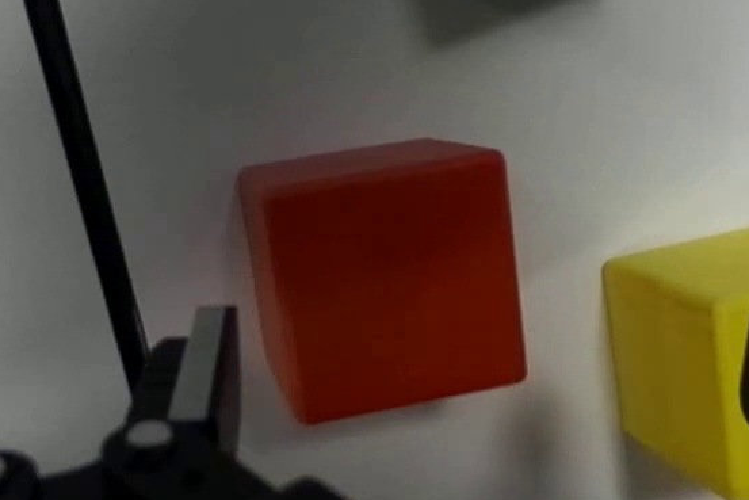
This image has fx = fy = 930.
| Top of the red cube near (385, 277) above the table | 2.0 in. |
